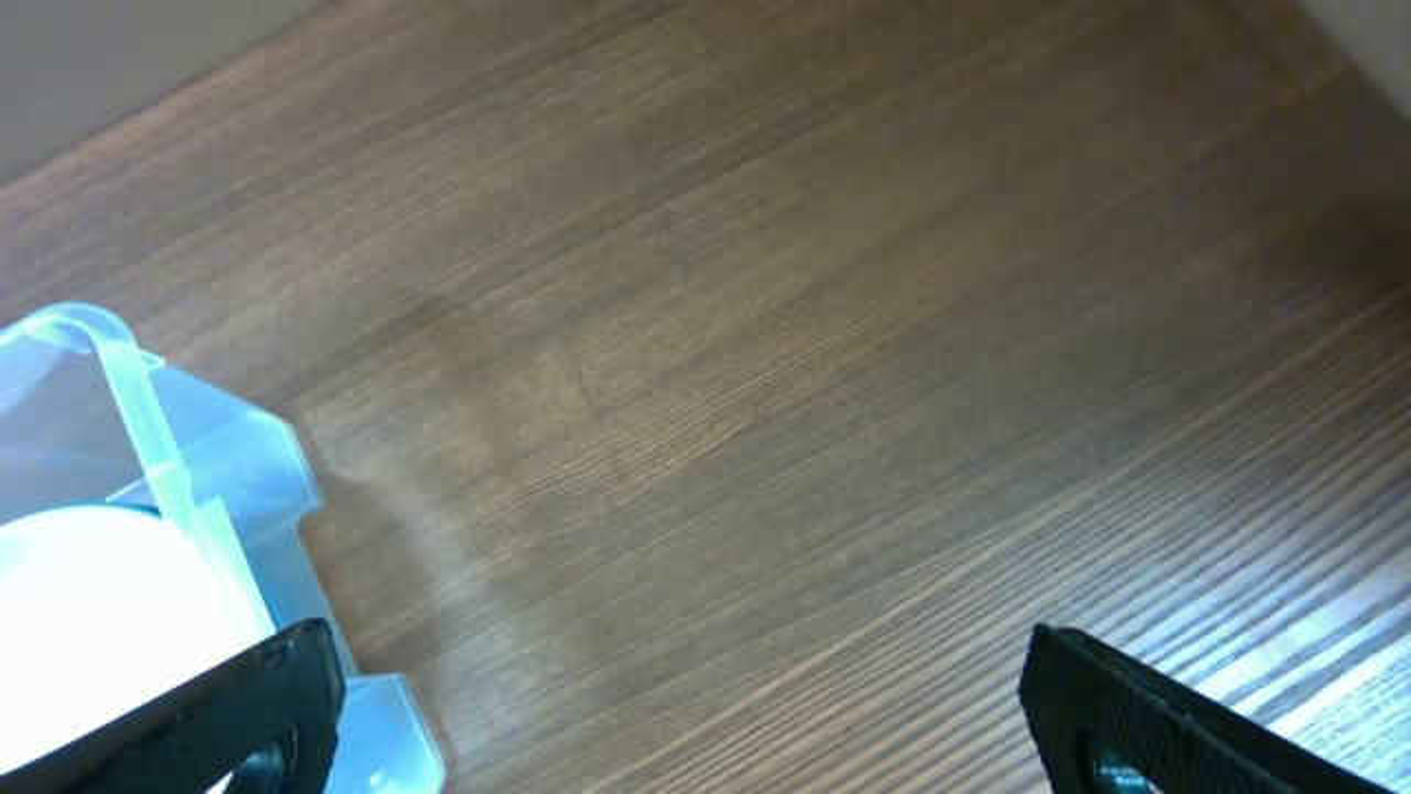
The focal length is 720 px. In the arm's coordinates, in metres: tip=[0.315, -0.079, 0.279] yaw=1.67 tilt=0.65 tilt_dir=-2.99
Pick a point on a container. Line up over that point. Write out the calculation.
Container: pixel (148, 462)
Spot straight below the gripper: (721, 581)
Gap right in the picture ~ -0.219 m
Gap up in the picture ~ 0.045 m
Picture right, in the arm's axes = (cos(yaw), sin(yaw)) = (cos(1.67), sin(1.67)) = (-0.099, 0.995)
Picture up, in the arm's axes = (-sin(yaw), cos(yaw)) = (-0.995, -0.099)
Move = gap right * picture right + gap up * picture up = -0.219 * (-0.099, 0.995) + 0.045 * (-0.995, -0.099) = (-0.023, -0.222) m
Goal = tip + move = (0.315, -0.079) + (-0.023, -0.222) = (0.292, -0.301) m
Distance to move = sqrt((-0.023)**2 + (-0.222)**2) = 0.223 m
Already lined up (within 0.02 m)? 0.223 >= 0.02, so no
